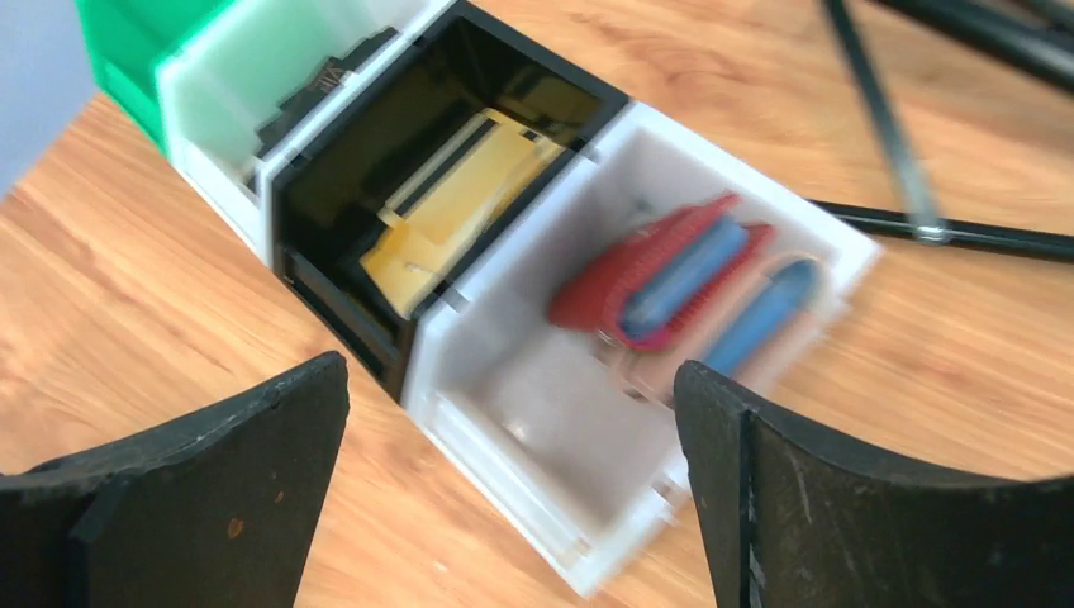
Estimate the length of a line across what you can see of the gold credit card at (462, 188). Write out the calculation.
Actual size ≈ 13.0 cm
Opposite edges: (376, 282), (521, 125)
Apparent size = sqrt((521 - 376)^2 + (282 - 125)^2) = 214 px
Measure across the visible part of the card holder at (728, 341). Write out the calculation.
Actual size ≈ 3.0 cm
Opposite edges: (707, 305), (746, 376)
Apparent size = sqrt((746 - 707)^2 + (376 - 305)^2) = 81 px
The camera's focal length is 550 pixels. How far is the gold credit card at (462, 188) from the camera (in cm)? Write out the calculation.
Distance = focal length * actual size / apparent size = 550 * 13.0 / 214 = 33.4 cm
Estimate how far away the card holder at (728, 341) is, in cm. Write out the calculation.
Distance = focal length * actual size / apparent size = 550 * 3.0 / 81 = 20.4 cm
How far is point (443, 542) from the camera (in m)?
0.273
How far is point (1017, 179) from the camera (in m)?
0.282
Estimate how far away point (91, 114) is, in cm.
44.1
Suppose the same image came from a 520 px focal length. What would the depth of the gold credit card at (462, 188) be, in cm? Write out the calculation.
Distance = focal length * actual size / apparent size = 520 * 13.0 / 214 = 31.6 cm
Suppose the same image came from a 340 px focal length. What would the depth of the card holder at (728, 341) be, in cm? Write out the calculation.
Distance = focal length * actual size / apparent size = 340 * 3.0 / 81 = 12.6 cm
